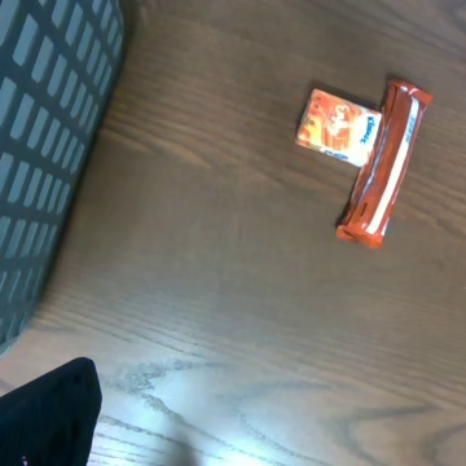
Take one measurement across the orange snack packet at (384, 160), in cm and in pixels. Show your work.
Actual size ≈ 17.6 cm
Edge pixels: (357, 241), (411, 84)
Apparent size = √((411 - 357)² + (241 - 84)²) = 166 px
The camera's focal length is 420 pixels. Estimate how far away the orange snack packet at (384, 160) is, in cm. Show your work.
Distance from the camera = focal length · actual size / apparent size = 420 · 17.6 / 166 = 44.5 cm
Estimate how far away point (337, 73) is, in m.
0.451
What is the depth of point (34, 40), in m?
0.234
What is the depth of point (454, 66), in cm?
46.9
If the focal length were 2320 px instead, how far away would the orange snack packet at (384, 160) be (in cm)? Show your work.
Distance from the camera = focal length · actual size / apparent size = 2320 · 17.6 / 166 = 246.0 cm
